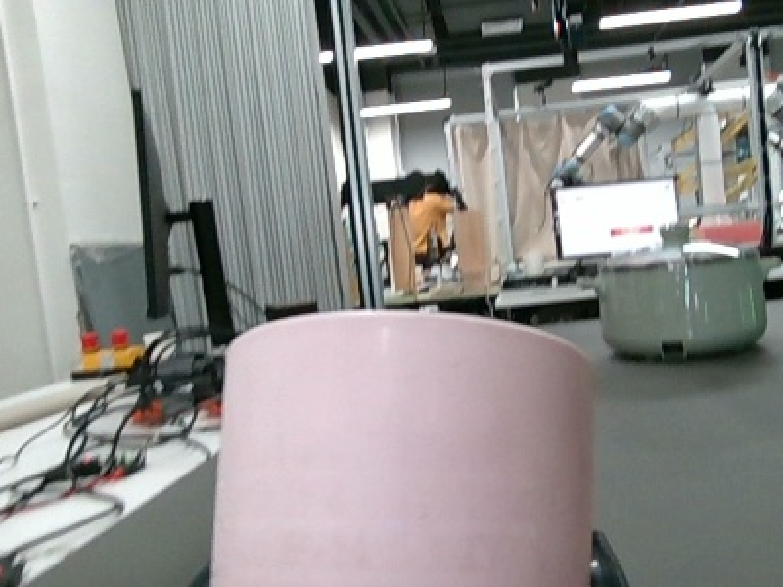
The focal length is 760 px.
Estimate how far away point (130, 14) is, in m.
2.863
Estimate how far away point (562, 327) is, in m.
1.618
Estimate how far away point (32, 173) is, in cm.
238.9
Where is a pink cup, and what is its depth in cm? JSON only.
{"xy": [402, 544], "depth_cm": 10.6}
